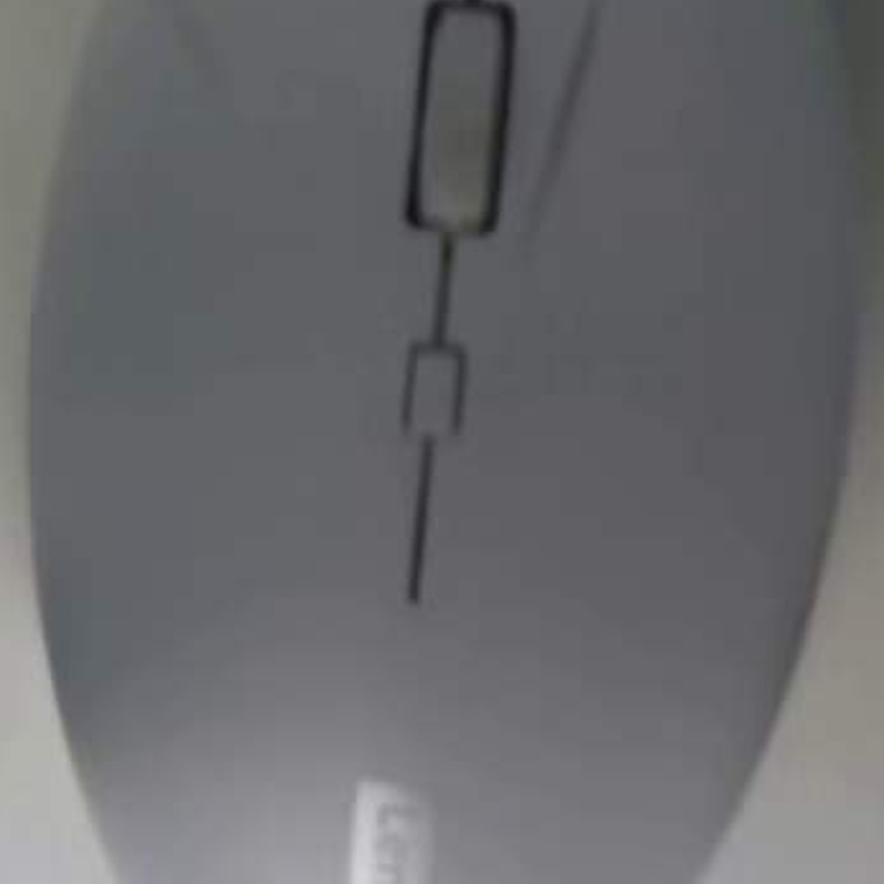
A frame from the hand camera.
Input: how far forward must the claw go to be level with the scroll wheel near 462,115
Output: 0.2 inches
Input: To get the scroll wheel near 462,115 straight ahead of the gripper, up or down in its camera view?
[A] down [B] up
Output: [B]
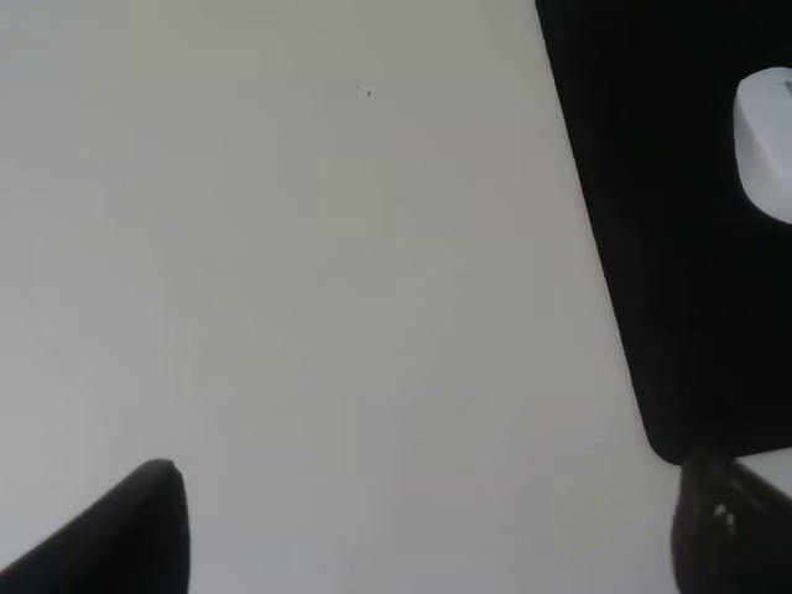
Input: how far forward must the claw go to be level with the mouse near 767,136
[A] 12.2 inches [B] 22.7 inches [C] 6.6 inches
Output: [A]
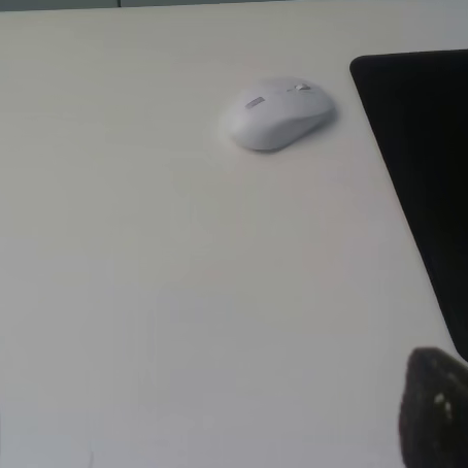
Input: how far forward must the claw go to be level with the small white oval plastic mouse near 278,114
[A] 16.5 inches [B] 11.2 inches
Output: [A]
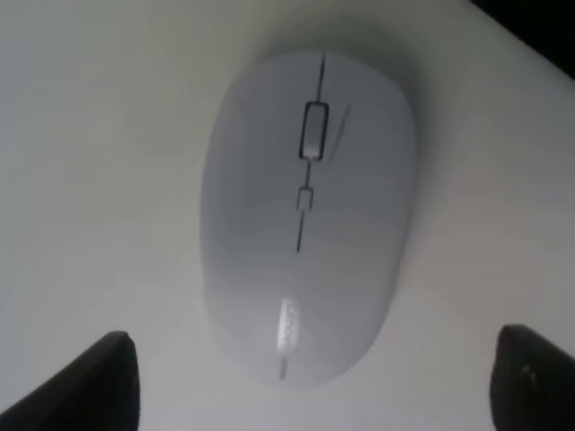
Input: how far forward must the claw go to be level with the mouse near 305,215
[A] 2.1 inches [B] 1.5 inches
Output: [B]
